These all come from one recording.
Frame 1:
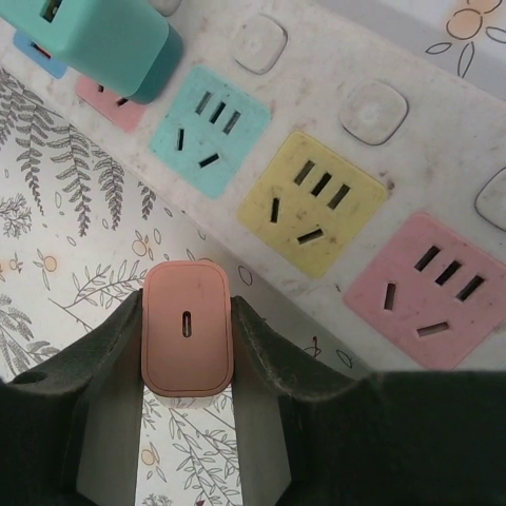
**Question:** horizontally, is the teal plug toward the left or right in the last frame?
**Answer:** left

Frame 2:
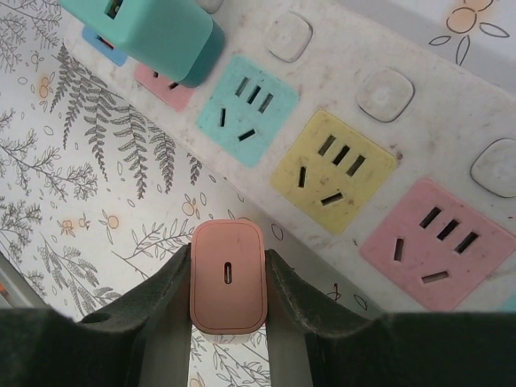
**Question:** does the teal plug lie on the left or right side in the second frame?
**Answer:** left

